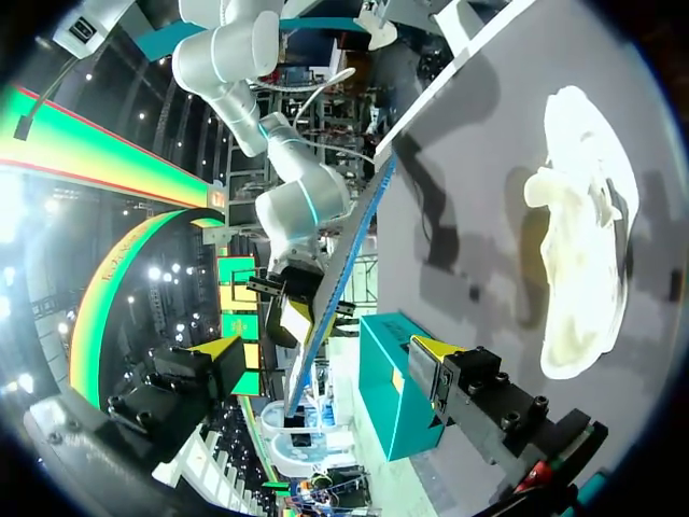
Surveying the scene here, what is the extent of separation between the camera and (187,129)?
13.868 feet

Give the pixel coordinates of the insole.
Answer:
(587, 248)

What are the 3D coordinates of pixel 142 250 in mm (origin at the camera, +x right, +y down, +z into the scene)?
(-4009, -157, 3432)

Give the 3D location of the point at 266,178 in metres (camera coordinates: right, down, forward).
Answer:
(-0.738, -0.833, 2.205)

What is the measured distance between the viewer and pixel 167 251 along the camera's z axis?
13.842 feet

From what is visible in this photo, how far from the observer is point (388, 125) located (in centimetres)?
236.6

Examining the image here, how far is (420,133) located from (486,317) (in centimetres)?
48.7

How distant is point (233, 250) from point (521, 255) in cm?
650.4

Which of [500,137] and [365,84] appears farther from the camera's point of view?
[365,84]

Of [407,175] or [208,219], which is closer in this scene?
[407,175]

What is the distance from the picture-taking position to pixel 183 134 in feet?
13.115

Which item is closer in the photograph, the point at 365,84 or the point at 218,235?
the point at 365,84

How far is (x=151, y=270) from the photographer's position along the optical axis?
12.190 ft

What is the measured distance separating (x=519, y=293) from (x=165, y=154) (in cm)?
592.9

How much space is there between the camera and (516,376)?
0.777 feet

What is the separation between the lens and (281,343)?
28.6cm

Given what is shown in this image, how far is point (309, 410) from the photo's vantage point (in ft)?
17.725

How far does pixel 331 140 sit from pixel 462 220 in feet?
7.544
